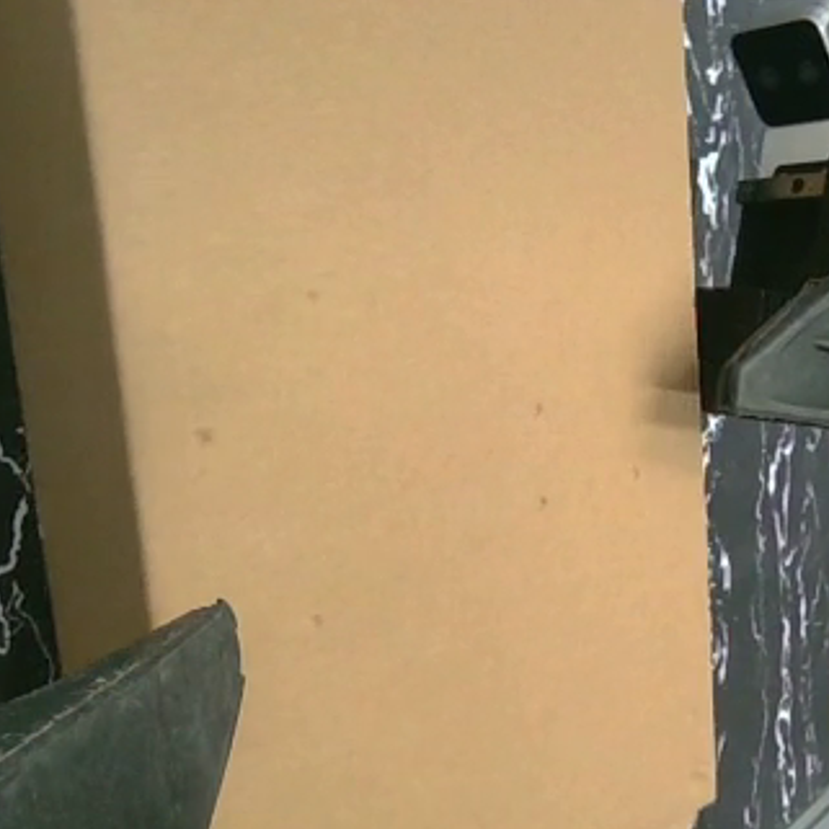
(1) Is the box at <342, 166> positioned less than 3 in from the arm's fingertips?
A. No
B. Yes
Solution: A. No
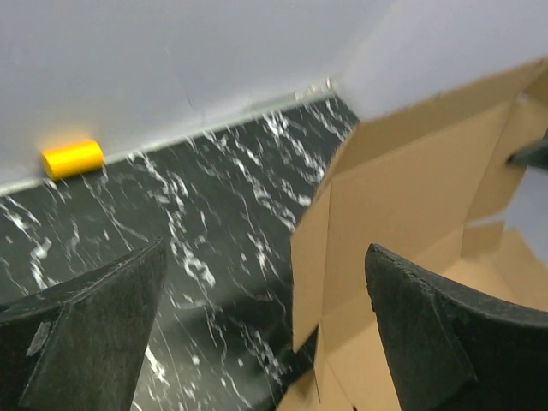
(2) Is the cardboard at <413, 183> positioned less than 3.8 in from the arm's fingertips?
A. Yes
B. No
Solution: B. No
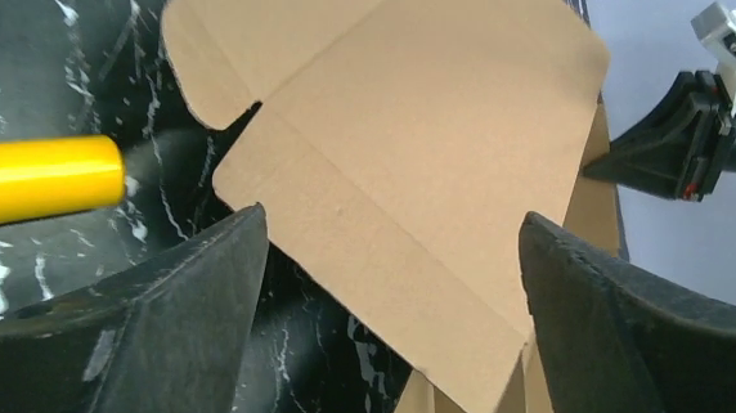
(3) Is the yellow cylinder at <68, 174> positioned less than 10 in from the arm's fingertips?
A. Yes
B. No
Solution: A. Yes
